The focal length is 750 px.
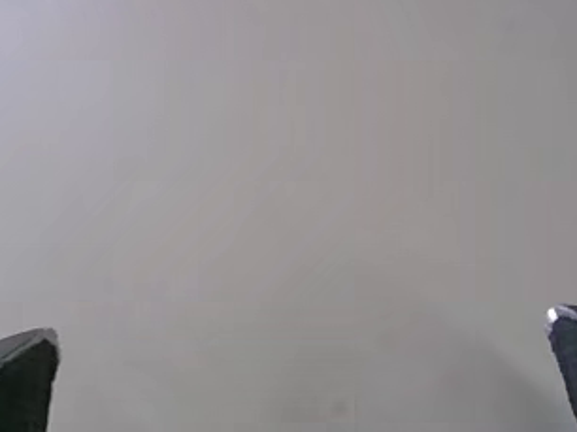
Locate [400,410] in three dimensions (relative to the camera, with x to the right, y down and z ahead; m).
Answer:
(0.018, 0.032, 0.123)

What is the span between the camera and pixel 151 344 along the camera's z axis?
13.5cm

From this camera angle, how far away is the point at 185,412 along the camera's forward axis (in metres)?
0.126

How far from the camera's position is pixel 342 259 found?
0.142m

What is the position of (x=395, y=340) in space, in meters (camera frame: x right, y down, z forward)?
(0.018, 0.022, 0.130)

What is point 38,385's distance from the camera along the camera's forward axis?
89 millimetres

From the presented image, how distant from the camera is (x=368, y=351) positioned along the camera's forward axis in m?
0.130

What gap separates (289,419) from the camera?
12.6cm

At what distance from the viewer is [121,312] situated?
14.1 cm

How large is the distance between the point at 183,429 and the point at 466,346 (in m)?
0.050

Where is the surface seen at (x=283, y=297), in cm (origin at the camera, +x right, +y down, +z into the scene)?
(-0.1, 1.5, 13.9)

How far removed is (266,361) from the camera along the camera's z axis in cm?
13.2

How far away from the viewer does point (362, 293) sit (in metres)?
0.137
